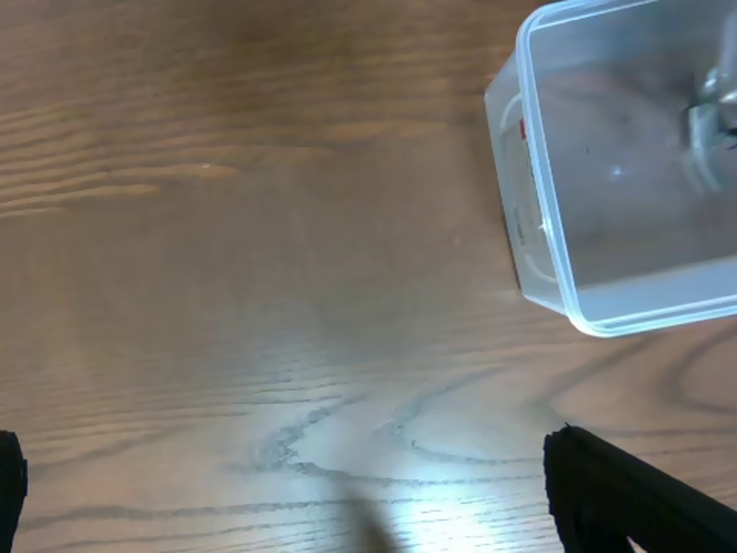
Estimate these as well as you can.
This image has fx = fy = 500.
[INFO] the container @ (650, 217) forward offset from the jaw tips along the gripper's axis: 27.6 centimetres
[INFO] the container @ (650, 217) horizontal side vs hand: right
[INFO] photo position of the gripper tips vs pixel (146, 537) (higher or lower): higher
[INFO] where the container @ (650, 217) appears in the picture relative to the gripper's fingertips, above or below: above
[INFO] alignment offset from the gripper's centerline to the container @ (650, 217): 25.5 centimetres to the right, then 4.8 centimetres down
